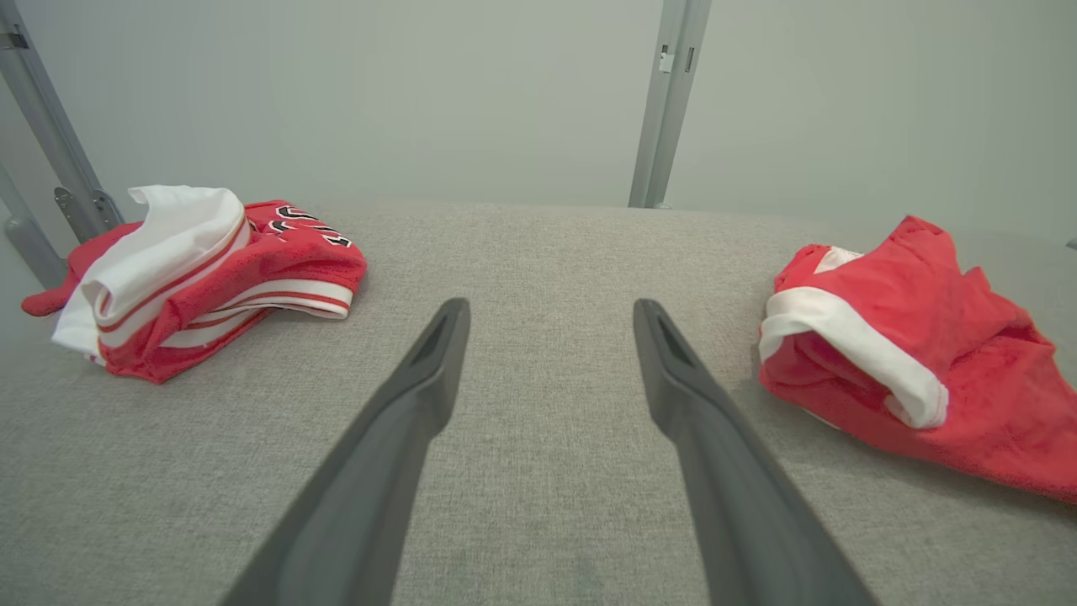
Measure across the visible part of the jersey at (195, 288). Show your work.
Actual size: about 9.8 cm
Opposite edges: (159, 185), (217, 350)
Size in pixels = sqrt((217 - 159)^2 + (350 - 185)^2) = 175 px
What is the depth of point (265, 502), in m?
0.16
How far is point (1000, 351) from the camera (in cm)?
20.0
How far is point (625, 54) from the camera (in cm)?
58.0
